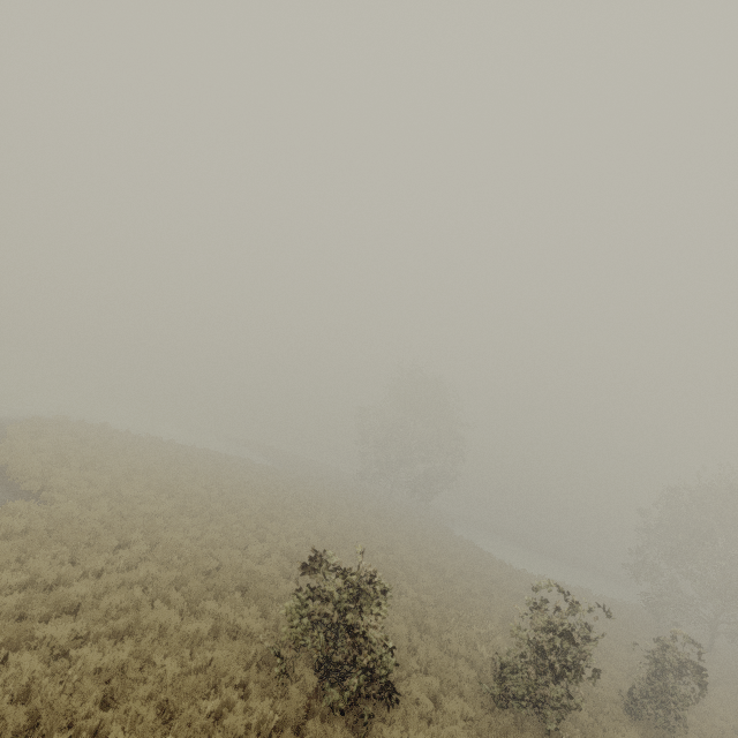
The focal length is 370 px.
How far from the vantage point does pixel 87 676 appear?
6.63 meters

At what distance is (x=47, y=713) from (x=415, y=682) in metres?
7.90

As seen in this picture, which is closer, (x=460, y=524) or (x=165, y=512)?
(x=165, y=512)

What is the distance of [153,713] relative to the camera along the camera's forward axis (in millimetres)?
6137

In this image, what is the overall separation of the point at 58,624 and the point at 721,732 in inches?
922

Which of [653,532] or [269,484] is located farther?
[653,532]

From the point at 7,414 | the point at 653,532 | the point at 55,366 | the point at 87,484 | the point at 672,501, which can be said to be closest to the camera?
the point at 87,484

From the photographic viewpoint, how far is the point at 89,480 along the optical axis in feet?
51.8

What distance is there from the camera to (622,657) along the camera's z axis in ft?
63.5

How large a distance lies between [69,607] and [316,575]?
5.63m

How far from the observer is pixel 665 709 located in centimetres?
1273

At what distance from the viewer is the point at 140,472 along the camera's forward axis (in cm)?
1917

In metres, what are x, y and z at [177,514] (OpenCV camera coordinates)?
(-8.26, 6.28, 15.88)

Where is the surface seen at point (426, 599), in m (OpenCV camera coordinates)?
(2.57, 10.35, 16.61)

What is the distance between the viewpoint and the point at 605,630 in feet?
75.6

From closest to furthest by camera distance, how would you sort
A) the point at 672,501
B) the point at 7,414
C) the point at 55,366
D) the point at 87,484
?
1. the point at 87,484
2. the point at 7,414
3. the point at 672,501
4. the point at 55,366

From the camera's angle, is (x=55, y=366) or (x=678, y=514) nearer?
(x=678, y=514)

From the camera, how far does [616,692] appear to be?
14828 millimetres

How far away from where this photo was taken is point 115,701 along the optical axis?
670cm
